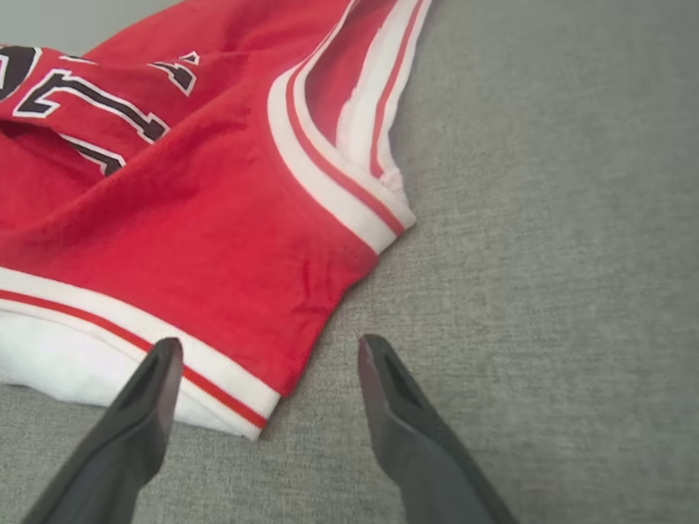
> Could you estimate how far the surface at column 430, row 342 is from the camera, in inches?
4.9 in.
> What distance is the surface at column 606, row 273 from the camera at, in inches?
4.7 in.
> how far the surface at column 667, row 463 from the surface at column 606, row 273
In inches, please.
1.7 in.
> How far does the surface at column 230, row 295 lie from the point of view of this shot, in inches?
5.7 in.
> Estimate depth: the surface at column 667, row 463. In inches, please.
3.8 in.
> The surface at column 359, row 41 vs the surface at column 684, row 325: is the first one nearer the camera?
No.
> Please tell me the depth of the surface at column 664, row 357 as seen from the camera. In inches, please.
4.2 in.
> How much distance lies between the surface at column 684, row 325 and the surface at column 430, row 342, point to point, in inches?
2.1 in.
